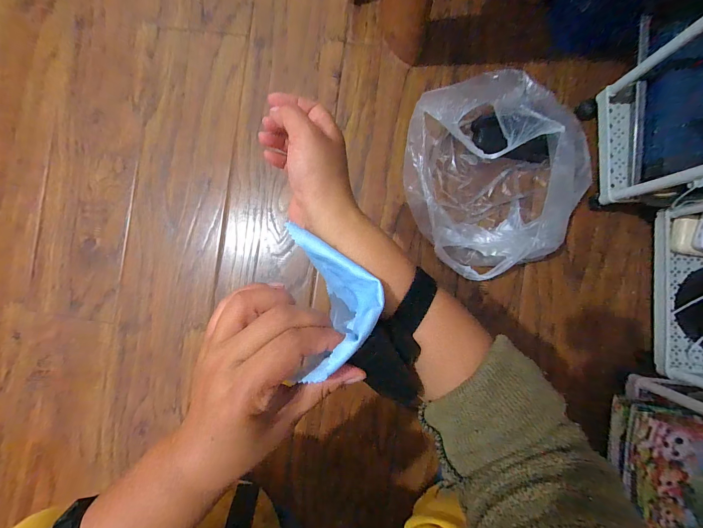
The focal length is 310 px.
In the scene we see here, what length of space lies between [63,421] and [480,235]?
92.6cm

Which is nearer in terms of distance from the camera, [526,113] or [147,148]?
[526,113]

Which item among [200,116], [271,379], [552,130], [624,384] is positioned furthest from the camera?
[200,116]

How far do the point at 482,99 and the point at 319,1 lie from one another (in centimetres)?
40.7

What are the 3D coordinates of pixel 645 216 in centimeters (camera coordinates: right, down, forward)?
(51.5, -8.3, 53.7)

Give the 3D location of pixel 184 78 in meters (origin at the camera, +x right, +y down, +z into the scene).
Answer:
(-0.343, -0.382, 0.631)

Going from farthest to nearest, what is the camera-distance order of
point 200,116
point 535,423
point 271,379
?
point 200,116
point 535,423
point 271,379

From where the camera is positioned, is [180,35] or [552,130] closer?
[552,130]

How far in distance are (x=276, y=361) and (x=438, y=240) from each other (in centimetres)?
43.0

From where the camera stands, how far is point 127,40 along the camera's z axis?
2.107 feet

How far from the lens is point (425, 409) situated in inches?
9.64

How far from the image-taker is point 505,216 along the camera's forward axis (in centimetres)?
58.1

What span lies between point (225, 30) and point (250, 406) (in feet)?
2.472

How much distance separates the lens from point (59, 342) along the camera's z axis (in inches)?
25.43

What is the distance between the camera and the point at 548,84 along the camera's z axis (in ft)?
1.948

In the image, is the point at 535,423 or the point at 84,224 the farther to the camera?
the point at 84,224

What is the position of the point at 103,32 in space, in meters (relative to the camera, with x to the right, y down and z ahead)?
(-0.525, -0.490, 0.649)

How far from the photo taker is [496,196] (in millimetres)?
589

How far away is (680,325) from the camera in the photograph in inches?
21.01

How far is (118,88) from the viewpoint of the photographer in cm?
64.4

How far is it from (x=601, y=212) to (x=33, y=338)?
1.148 metres

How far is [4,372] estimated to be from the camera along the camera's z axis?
0.649 metres

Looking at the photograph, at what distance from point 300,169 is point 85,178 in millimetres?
668
